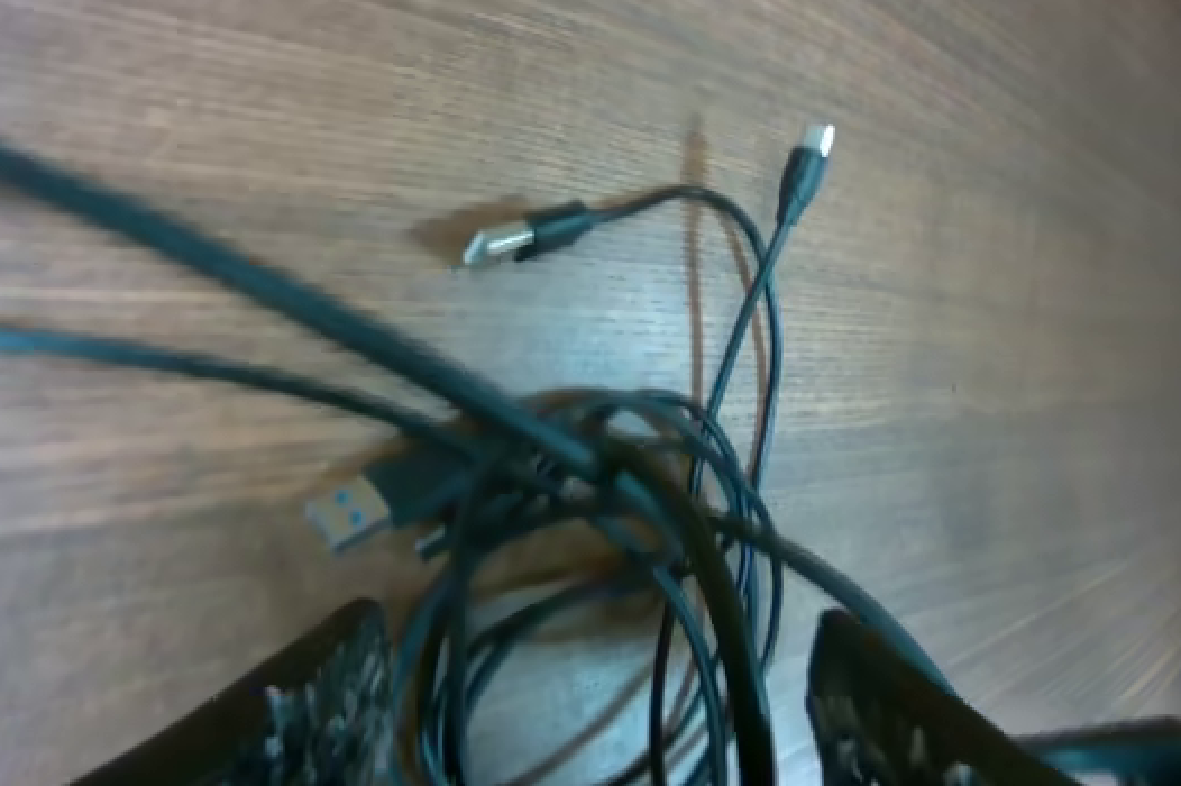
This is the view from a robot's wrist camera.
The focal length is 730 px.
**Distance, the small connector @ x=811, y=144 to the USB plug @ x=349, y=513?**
7 inches

